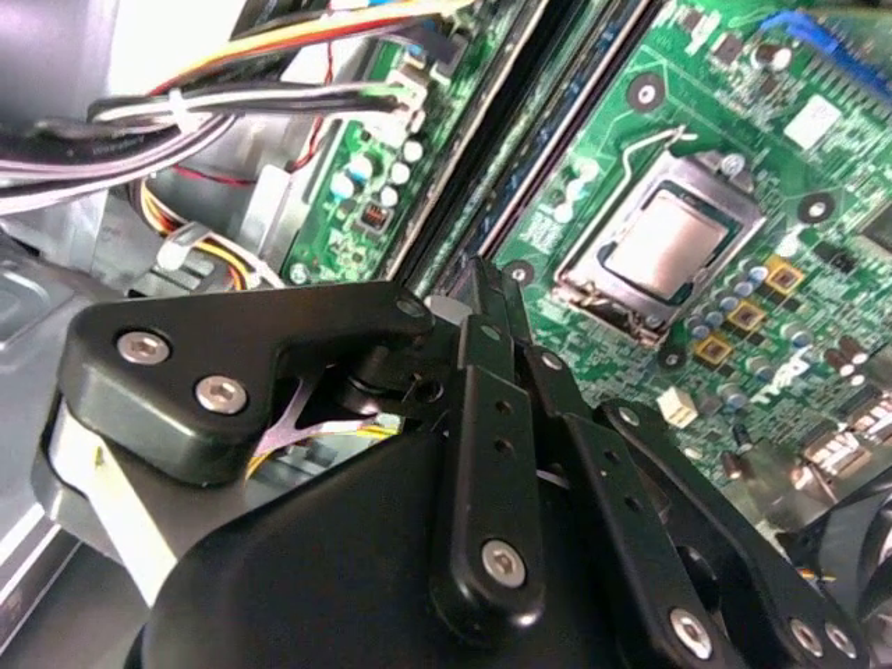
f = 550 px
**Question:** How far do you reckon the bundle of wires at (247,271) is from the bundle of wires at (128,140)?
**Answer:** About 0.069 m apart.

